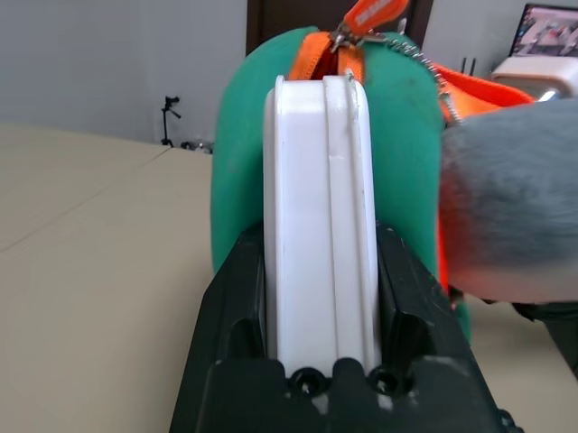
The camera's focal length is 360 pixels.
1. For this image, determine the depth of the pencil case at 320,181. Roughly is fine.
9 cm or so.
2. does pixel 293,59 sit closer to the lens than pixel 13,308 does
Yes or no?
Yes.
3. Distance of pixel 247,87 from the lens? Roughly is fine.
Approximately 14 cm.
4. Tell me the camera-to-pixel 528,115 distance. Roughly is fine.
Its depth is about 13 cm.
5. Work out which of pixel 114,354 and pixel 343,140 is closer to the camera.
Pixel 343,140 sits closer.
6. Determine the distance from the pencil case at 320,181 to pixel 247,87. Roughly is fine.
7 cm or so.
